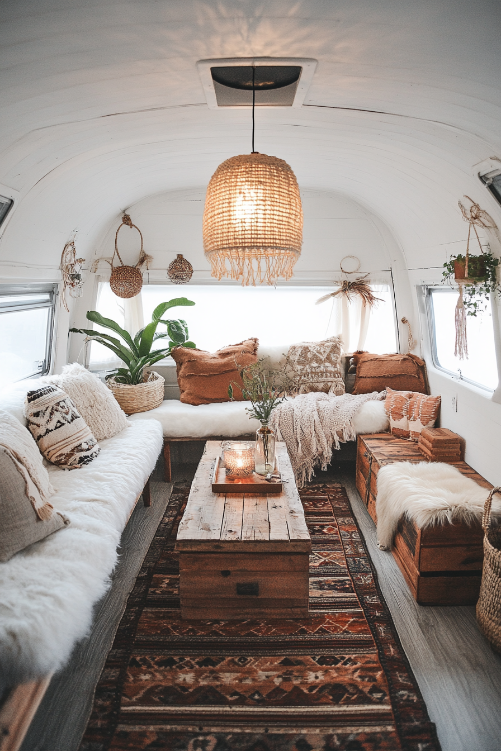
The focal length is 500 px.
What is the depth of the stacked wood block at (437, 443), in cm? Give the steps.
Opposite edges: (418, 446), (461, 446)
True span ≈ 30.6 cm
Span in pixels = 461 − 418 = 43 px
Distance from the camera = focal length × true span / span in pixels = 500 × 30.6 / 43 = 355.8 cm
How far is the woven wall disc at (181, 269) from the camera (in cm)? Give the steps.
Opposite edges: (179, 254), (179, 284)
True span ≈ 29.7 cm
Span in pixels = 284 − 254 = 30 px
Distance from the camera = focal length × true span / span in pixels = 500 × 29.7 / 30 = 495.0 cm
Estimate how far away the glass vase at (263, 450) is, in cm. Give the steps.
Opposite edges: (265, 426), (264, 475)
True span ≈ 30.3 cm
Span in pixels = √((265 − 264)² + (475 − 426)²) = 49 px
Distance from the camera = focal length × true span / span in pixels = 500 × 30.3 / 49 = 309.2 cm
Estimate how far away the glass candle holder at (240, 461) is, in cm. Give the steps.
Opposite edges: (238, 442), (238, 477)
True span ≈ 20.8 cm
Span in pixels = 477 − 442 = 35 px
Distance from the camera = focal length × true span / span in pixels = 500 × 20.8 / 35 = 297.1 cm
